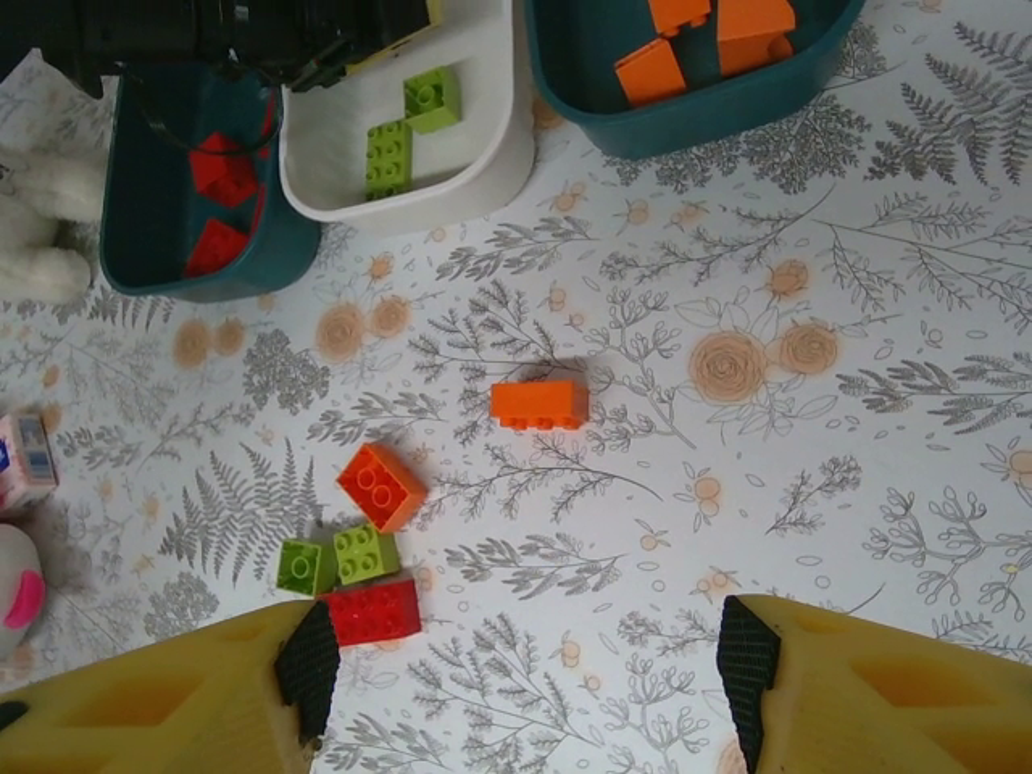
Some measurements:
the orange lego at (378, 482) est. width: 5.1 centimeters.
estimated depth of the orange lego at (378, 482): 38.4 centimeters.
